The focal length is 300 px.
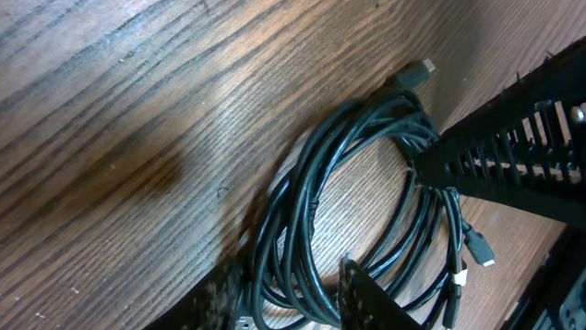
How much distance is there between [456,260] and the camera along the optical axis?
0.609 feet

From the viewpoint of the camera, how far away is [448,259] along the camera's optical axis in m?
0.19

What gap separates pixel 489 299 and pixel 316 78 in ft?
0.81

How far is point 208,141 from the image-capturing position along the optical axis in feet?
0.41

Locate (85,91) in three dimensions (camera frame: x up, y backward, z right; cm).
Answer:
(2.5, -10.2, -7.1)

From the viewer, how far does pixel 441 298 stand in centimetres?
20.2

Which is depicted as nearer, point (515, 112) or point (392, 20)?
point (515, 112)

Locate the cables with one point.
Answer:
(304, 175)

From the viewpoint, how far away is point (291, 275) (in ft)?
0.44

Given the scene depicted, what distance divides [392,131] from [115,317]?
14.8 cm

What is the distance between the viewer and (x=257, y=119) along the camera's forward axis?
132 millimetres

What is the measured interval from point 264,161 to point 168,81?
51mm

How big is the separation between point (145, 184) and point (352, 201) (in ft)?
0.34

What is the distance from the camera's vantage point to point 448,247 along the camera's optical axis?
187mm

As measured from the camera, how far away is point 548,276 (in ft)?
0.92

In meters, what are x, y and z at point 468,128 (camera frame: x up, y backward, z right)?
(0.016, -0.126, 0.074)

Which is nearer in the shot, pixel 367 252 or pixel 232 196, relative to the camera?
pixel 232 196

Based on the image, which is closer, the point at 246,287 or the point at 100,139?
the point at 100,139
